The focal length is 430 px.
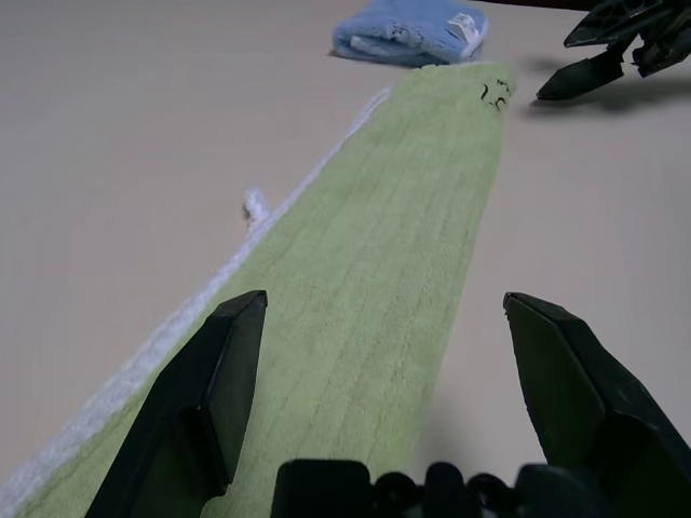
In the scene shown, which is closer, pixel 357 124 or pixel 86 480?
pixel 86 480

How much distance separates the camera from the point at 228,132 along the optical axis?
29.9 centimetres

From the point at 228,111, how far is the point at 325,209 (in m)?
0.144

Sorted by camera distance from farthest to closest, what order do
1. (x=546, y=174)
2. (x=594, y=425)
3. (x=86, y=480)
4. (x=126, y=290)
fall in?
(x=546, y=174)
(x=126, y=290)
(x=86, y=480)
(x=594, y=425)

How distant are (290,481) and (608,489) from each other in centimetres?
5.6

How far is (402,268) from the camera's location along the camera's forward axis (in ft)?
0.676

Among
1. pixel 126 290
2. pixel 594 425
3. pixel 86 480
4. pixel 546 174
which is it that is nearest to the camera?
pixel 594 425

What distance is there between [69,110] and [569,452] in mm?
382

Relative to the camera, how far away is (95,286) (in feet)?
0.653

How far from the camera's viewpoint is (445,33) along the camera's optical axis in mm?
334

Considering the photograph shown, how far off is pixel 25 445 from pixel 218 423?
11.7 centimetres

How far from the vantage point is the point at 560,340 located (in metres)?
0.089

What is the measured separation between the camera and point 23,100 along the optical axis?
0.333m

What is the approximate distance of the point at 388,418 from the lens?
0.520 ft

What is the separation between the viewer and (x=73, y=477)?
14.0cm

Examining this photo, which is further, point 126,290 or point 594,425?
point 126,290

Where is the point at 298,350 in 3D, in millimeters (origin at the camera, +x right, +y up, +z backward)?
(-19, -36, -175)

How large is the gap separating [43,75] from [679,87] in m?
0.557

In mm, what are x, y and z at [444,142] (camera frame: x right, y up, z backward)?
(66, 80, -281)

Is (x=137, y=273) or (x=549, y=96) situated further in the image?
(x=549, y=96)

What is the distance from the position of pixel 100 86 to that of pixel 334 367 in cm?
32.9

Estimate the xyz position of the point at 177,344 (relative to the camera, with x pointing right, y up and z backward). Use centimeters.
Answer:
(-7.0, -3.4, -17.6)

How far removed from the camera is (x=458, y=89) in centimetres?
33.4
